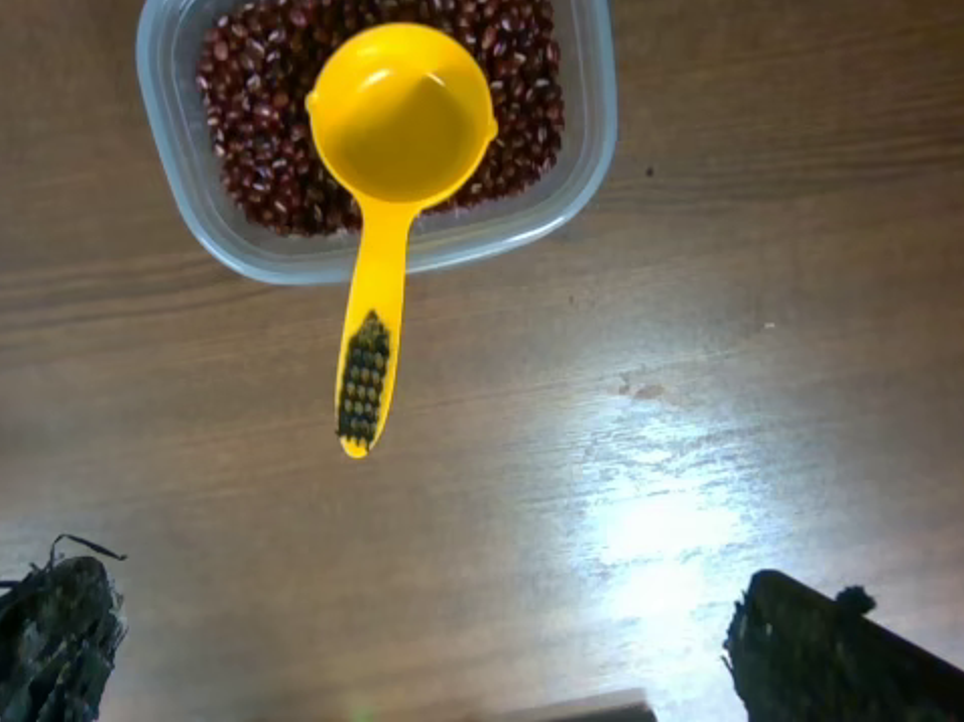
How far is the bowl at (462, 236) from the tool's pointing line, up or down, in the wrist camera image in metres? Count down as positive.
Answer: -0.009
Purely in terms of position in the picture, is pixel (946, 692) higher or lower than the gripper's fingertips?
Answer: lower
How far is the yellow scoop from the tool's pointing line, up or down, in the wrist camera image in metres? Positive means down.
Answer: -0.058
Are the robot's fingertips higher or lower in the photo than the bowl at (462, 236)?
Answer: lower
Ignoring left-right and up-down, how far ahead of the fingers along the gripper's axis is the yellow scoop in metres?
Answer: 0.184
